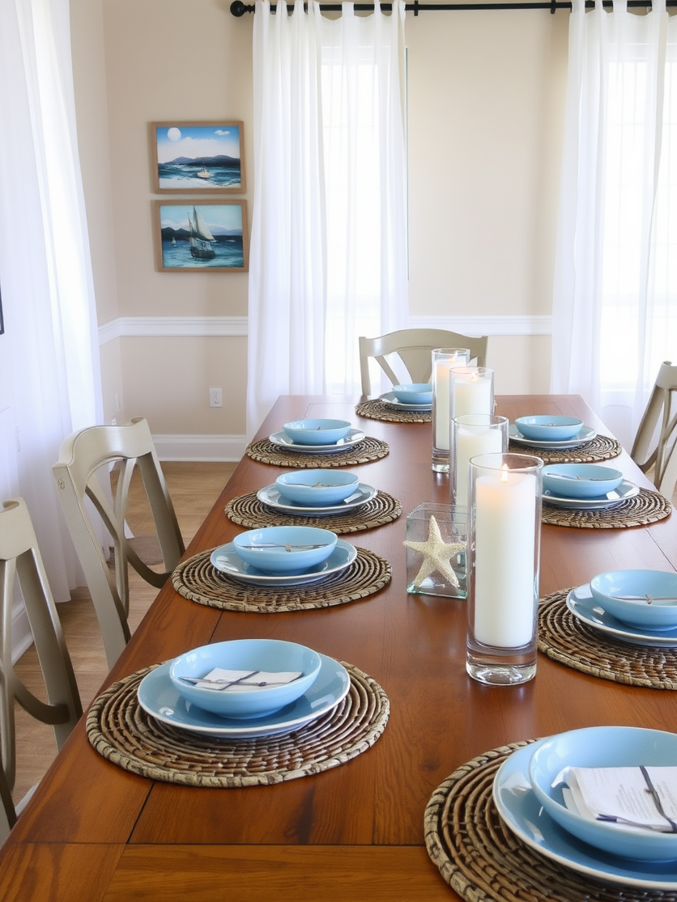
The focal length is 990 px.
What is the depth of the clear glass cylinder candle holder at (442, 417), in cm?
220.7
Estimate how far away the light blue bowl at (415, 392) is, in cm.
291.0
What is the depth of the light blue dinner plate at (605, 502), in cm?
193.8
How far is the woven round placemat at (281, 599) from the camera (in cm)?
153.9
